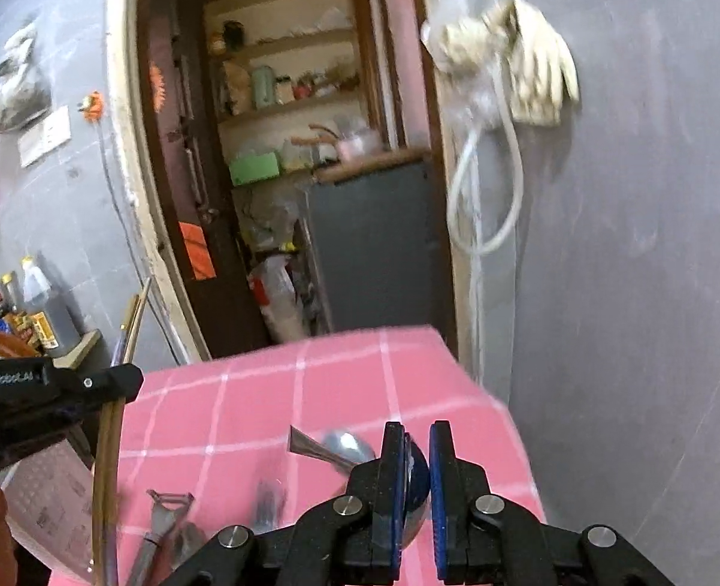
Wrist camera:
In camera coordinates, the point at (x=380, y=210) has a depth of 45.6 in.
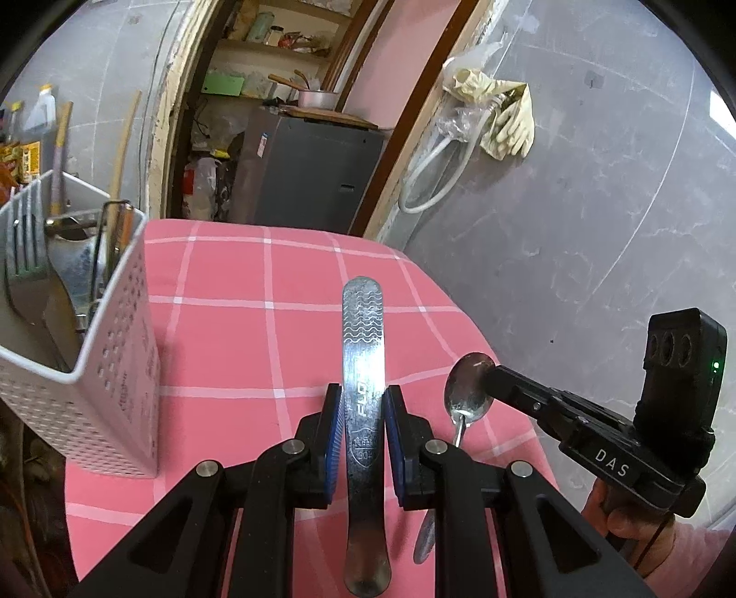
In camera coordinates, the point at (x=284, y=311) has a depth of 11.7 in.
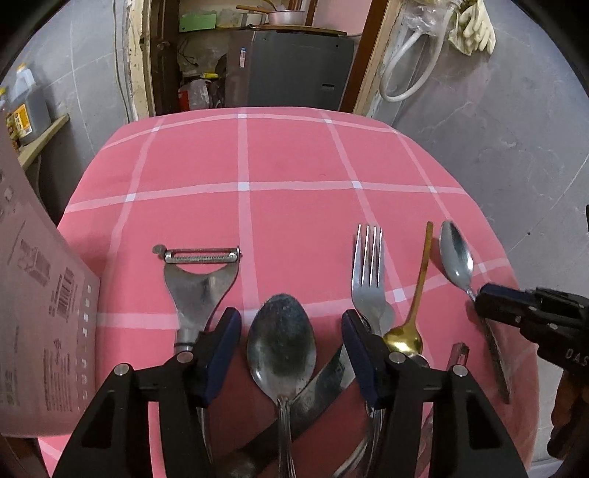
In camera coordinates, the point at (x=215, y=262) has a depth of 5.4 in.
